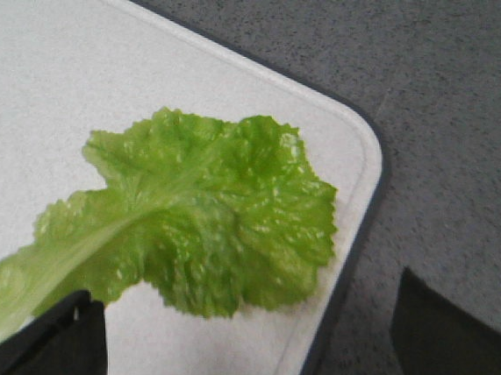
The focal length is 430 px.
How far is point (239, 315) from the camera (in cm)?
20.3
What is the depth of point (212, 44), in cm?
26.9
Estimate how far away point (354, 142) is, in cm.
25.0
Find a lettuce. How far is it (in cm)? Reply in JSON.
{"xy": [212, 210], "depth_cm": 19.8}
